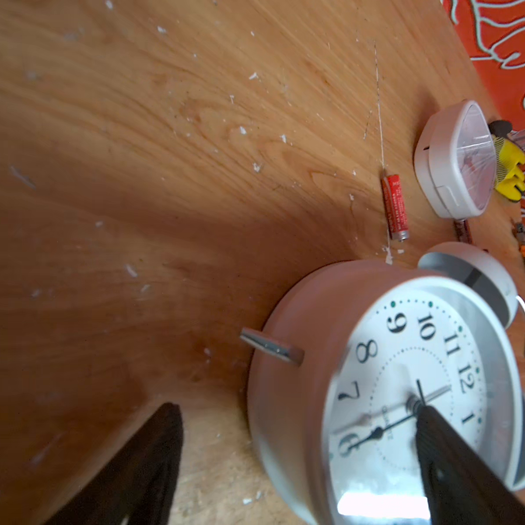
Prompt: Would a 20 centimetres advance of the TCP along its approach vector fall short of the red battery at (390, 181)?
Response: No

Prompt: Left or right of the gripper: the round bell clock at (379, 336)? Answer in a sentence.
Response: In the photo, the round bell clock at (379, 336) is found to the right of the gripper.

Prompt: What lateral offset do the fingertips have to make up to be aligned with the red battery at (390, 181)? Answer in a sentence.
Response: With respect to the gripper tips, the lateral displacement of the red battery at (390, 181) is 6.5 centimetres to the right.

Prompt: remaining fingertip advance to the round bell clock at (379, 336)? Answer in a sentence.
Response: The round bell clock at (379, 336) lies ahead of the gripper tips, along the gripper axis, by 2.8 centimetres.

